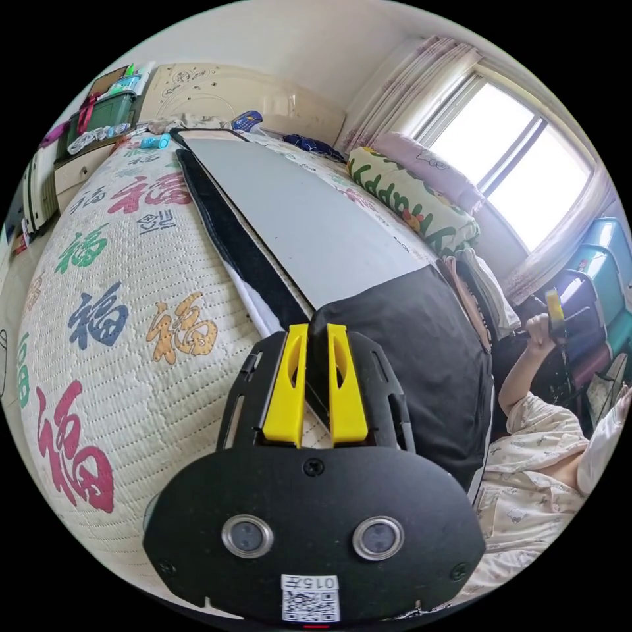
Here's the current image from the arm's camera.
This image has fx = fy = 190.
Find the depth of point column 302, row 172. Answer in centimetres.
70.1cm
What's the depth of point column 247, row 221 in this frame, in centimetres?
31.2cm
Can you see whether point column 405, row 319 or point column 210, row 430 is farther from the camera?
Point column 405, row 319
Work out how far point column 398, row 223 is from the camera's viewpoint. Answer in centimetres.
97.3cm
Point column 187, row 234 closer than point column 356, row 172?
Yes
